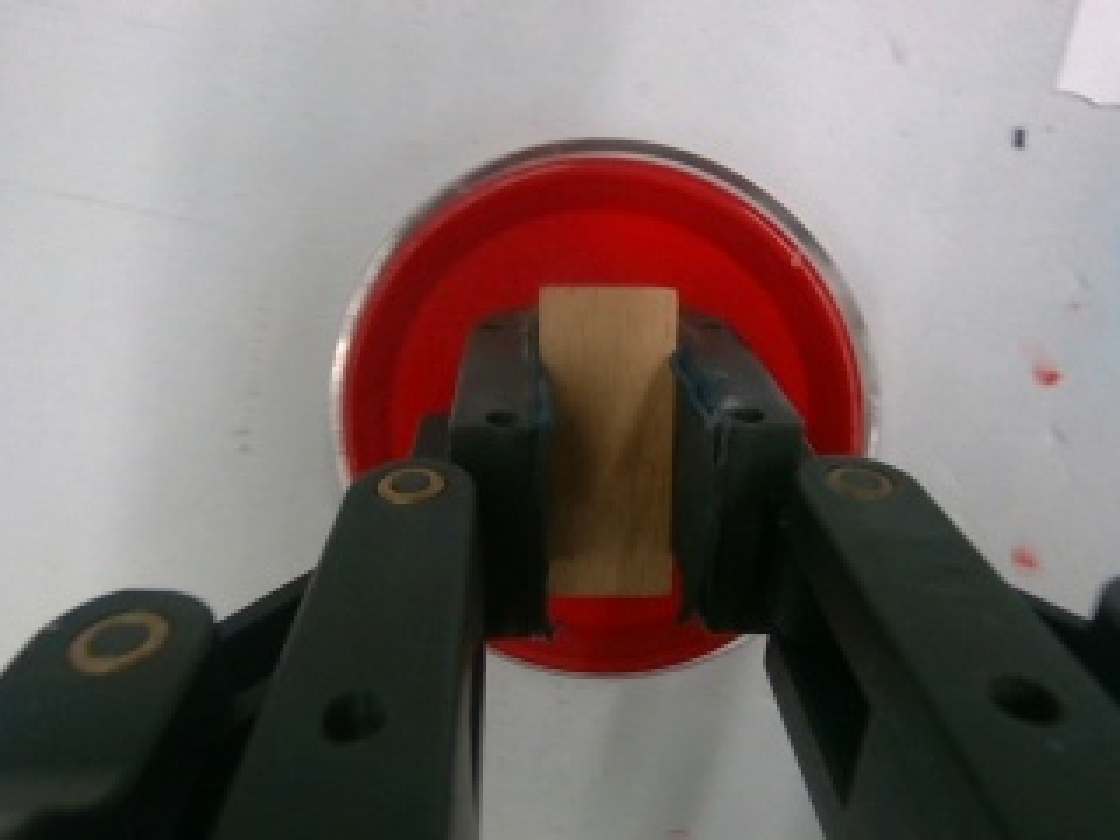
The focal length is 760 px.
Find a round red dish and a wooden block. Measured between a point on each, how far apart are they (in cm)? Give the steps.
Round red dish: pixel (596, 211), depth ≈ 10.6 cm
Wooden block: pixel (603, 323), depth ≈ 9.1 cm
Difference across the image ≈ 1.8 cm
Depth difference = 10.6 - 9.1 = 1.5 cm
Straight-line distance = √(difference across the image² + depth difference²) = √(1.8² + 1.5²) = 2.3 cm
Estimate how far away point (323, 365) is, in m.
0.13
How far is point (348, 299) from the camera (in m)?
0.13
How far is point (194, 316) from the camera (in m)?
0.13
